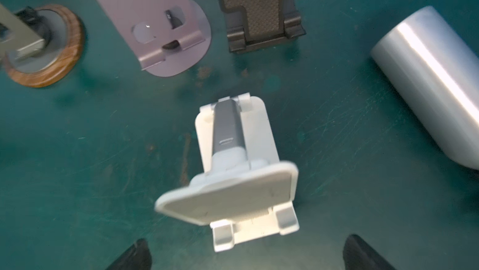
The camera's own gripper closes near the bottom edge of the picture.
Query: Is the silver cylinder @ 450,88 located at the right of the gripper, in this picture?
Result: Yes
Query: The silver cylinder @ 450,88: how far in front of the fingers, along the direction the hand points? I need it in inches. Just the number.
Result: 3.1
